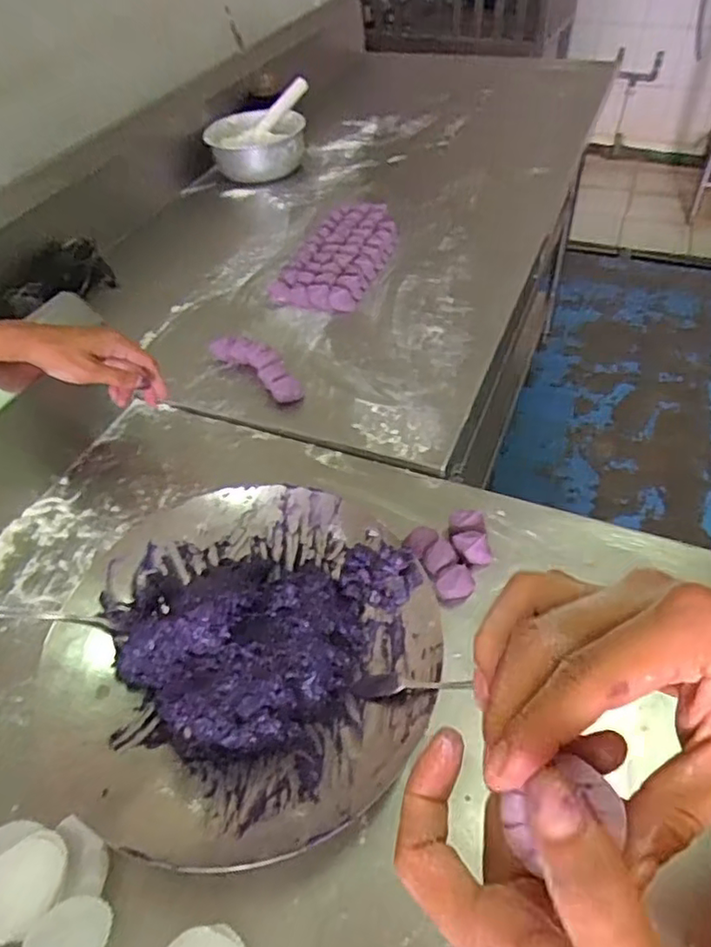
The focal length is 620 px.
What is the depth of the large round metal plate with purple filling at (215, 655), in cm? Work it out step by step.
Opposite edges: (40, 668), (443, 668)
Real span ≈ 33.0 cm
Span in pixels = 443 - 40 = 403 px
Distance from the camera = focal length * real span / span in pixels = 620 * 33.0 / 403 = 50.8 cm
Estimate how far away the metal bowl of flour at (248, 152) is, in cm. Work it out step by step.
Opposite edges: (202, 140), (304, 140)
Real span ≈ 19.5 cm
Span in pixels = 304 - 202 = 102 px
Distance from the camera = focal length * real span / span in pixels = 620 * 19.5 / 102 = 118.5 cm
